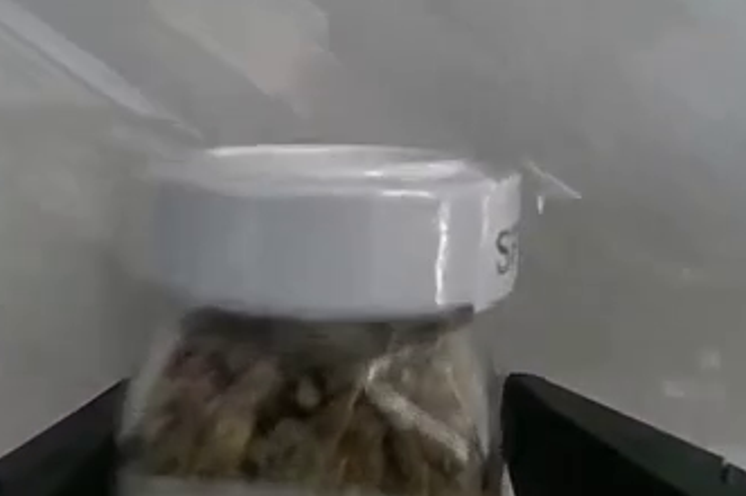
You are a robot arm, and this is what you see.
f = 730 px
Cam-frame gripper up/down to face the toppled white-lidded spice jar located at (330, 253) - Up
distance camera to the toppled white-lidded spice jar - 7.5 cm
